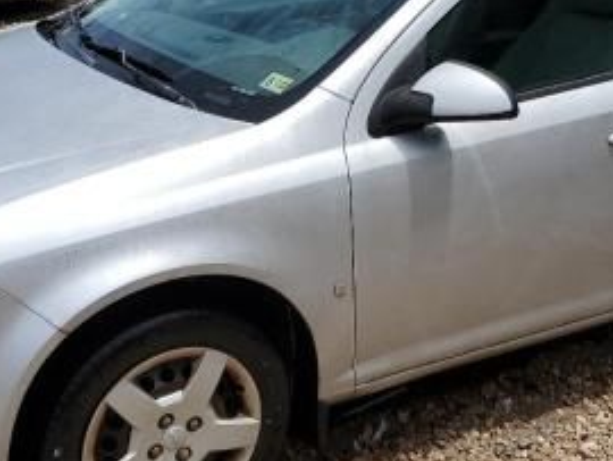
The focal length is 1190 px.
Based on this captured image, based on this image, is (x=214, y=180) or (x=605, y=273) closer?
(x=214, y=180)

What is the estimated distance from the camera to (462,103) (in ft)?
9.43

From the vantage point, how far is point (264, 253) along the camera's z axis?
2772mm

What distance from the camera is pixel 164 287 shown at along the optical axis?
2.71 meters

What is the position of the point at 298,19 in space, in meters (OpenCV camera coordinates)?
(-0.02, -0.58, 3.25)

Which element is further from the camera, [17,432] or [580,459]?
[580,459]

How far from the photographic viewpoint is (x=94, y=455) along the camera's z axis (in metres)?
2.73

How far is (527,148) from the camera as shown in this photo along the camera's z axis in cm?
313

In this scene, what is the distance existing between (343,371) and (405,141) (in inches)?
23.7

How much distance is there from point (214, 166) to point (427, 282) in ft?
2.20

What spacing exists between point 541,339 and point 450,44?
36.0 inches

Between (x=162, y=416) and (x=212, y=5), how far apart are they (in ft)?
4.36

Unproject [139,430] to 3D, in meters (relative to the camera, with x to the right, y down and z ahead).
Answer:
(-0.38, 0.45, 2.76)

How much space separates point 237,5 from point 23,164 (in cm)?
98

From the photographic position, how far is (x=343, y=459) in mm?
3374

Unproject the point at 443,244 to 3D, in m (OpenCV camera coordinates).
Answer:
(0.35, 0.03, 3.05)

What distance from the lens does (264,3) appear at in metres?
3.41

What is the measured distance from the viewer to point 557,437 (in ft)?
11.4

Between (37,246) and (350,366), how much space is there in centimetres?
90

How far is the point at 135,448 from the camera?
9.09ft

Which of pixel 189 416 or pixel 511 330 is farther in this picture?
pixel 511 330
